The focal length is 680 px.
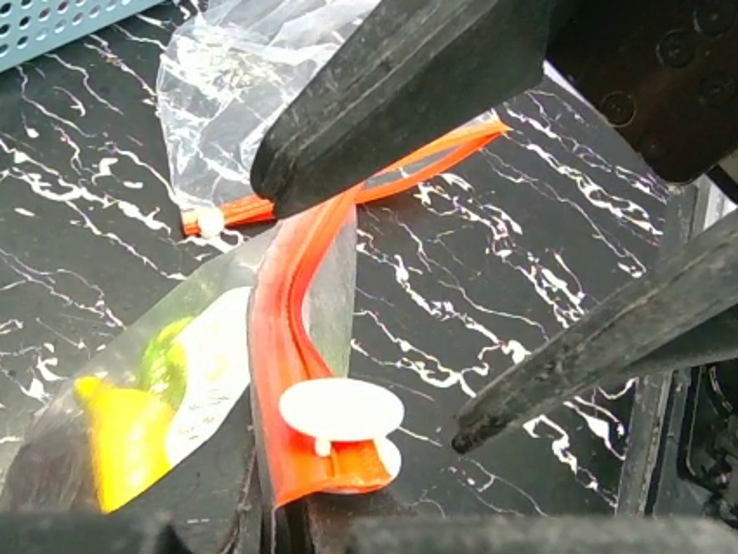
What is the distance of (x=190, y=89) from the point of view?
1.414 feet

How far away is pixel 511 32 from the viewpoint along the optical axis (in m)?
0.107

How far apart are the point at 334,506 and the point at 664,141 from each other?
9.8cm

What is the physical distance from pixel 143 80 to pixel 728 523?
0.510m

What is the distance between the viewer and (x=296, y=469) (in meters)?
0.090

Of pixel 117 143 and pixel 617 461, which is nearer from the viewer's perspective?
pixel 117 143

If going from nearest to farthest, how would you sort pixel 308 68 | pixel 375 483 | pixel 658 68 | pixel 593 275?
1. pixel 375 483
2. pixel 658 68
3. pixel 308 68
4. pixel 593 275

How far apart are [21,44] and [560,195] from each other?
43.6 centimetres

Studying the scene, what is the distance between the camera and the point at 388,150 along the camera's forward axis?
0.357 feet

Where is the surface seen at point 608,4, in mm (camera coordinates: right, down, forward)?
(43, -50, 132)

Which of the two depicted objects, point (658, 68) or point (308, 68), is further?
point (308, 68)

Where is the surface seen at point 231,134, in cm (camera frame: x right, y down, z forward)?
(-8.8, -9.1, 43.3)

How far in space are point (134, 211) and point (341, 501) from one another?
1.162 feet

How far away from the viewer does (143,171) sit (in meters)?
0.421

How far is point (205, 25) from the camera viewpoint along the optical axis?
1.436ft

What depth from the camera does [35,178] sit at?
15.04 inches

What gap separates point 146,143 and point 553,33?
350mm

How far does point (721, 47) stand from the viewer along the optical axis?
12.5 centimetres

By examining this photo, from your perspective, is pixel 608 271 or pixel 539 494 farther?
pixel 608 271

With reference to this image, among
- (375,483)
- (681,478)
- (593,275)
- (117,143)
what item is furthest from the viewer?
(593,275)

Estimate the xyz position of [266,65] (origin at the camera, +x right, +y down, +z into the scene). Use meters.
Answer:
(-0.067, -0.137, 0.443)

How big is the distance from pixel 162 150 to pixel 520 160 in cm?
31.6

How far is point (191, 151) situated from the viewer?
42.2 cm
